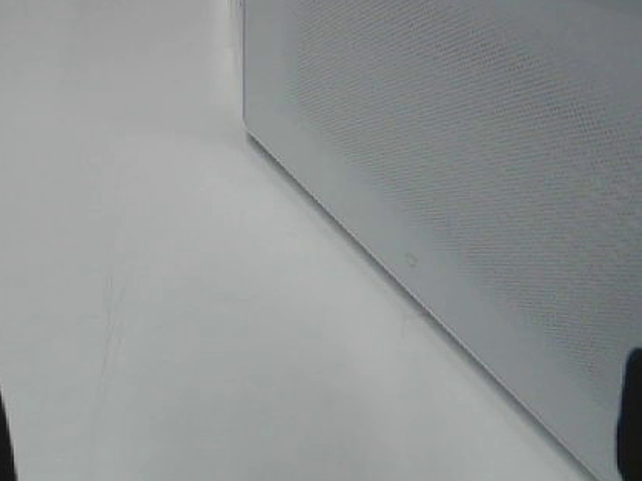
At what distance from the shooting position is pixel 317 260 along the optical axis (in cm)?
48.1

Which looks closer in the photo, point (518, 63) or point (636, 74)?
point (636, 74)

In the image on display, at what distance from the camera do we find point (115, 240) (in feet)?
1.581

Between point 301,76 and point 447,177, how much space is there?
0.402 ft

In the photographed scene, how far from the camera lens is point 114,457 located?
389 mm

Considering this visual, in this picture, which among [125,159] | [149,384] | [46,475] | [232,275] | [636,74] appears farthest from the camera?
[125,159]

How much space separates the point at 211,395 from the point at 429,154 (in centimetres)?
17.5

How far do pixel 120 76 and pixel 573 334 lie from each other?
0.400 metres

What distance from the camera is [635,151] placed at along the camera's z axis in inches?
11.10

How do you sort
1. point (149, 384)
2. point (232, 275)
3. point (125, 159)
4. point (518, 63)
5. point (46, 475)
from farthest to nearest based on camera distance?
point (125, 159) > point (232, 275) > point (149, 384) > point (46, 475) > point (518, 63)

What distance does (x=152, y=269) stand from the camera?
46.8 cm

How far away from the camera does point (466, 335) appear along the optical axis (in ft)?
1.423

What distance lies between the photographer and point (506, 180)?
34.6cm

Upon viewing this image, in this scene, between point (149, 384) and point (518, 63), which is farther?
point (149, 384)

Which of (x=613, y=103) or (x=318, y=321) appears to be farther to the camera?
(x=318, y=321)

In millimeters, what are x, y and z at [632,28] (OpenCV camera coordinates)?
(107, -73, 261)

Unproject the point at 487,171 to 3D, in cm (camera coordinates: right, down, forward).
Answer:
(7.7, -3.2, 35.2)

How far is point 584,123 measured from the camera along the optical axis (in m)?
0.295

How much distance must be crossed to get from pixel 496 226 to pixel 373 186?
9.4cm

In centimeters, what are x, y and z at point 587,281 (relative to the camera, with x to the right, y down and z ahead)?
(11.6, 1.8, 33.2)

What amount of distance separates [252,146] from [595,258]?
0.290m

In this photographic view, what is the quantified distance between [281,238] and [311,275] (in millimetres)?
35

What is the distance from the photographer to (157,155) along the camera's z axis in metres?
0.534
